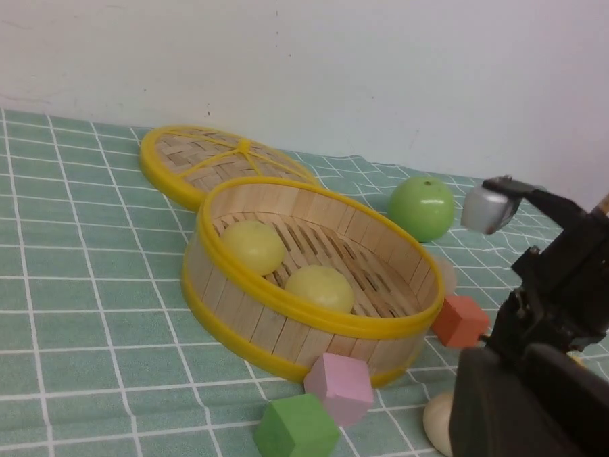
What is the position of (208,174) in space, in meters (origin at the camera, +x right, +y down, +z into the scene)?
(-0.106, -0.060, 0.671)

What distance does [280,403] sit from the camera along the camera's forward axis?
37.4 centimetres

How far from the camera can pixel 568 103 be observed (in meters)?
1.086

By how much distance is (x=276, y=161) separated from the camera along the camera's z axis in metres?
0.778

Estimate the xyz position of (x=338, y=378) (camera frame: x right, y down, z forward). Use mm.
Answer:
(24, 103, 419)

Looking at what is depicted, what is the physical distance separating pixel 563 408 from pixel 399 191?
0.659 m

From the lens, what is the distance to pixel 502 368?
0.105 m

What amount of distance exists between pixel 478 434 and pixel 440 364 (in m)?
0.457

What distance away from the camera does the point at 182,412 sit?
386mm

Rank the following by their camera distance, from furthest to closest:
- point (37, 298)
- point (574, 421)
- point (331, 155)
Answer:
1. point (331, 155)
2. point (37, 298)
3. point (574, 421)

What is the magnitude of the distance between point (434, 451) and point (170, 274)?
25.0 cm

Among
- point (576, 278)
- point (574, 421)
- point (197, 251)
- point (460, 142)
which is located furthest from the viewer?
point (460, 142)

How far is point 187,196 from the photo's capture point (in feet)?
2.038

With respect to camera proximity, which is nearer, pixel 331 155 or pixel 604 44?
pixel 331 155

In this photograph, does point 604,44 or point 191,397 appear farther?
point 604,44

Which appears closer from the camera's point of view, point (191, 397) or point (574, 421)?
point (574, 421)

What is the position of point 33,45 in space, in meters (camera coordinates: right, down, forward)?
(-0.295, -0.199, 0.657)

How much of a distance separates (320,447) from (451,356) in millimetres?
230

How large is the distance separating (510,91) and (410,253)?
53.3cm

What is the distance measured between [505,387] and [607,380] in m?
0.605

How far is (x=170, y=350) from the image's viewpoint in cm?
43.1

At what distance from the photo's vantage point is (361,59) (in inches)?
33.53

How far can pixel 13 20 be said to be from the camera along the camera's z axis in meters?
0.634
